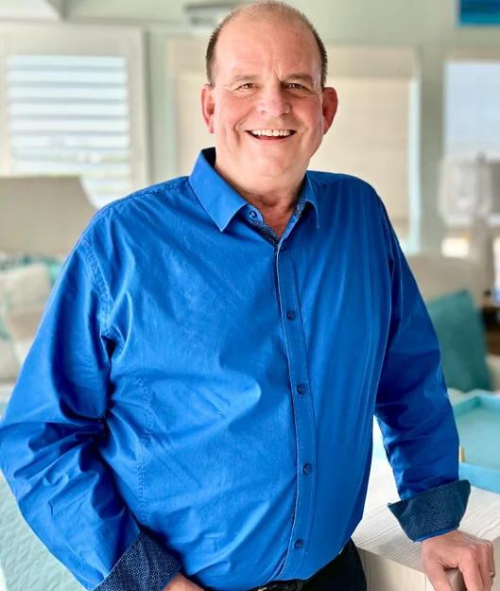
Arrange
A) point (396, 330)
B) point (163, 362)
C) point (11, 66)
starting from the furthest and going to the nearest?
1. point (11, 66)
2. point (396, 330)
3. point (163, 362)

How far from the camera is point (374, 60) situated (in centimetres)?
406

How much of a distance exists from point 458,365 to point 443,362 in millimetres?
134

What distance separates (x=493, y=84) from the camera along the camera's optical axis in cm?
424

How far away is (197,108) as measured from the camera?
12.6 feet

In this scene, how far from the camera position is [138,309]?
86 centimetres

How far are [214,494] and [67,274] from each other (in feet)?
1.05

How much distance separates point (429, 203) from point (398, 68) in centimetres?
80

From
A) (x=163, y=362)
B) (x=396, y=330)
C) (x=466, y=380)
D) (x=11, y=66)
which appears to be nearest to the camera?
(x=163, y=362)

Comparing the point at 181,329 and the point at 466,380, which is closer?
the point at 181,329

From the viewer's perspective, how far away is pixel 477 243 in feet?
13.8

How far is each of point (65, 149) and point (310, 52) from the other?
2952mm

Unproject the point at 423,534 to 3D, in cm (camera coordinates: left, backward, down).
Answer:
(-25, -101, 34)

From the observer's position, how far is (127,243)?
88 cm

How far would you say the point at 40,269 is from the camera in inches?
116

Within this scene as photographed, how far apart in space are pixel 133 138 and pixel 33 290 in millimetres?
1275

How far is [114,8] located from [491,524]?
334 centimetres

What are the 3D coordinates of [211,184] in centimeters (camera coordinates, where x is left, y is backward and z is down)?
(5, -92, -14)

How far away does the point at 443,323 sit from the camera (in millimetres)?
2633

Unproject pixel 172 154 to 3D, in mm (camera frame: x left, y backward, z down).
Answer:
(418, -3871, -760)

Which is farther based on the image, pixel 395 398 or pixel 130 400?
pixel 395 398

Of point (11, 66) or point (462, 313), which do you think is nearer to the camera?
point (462, 313)

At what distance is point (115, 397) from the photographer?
2.90 ft
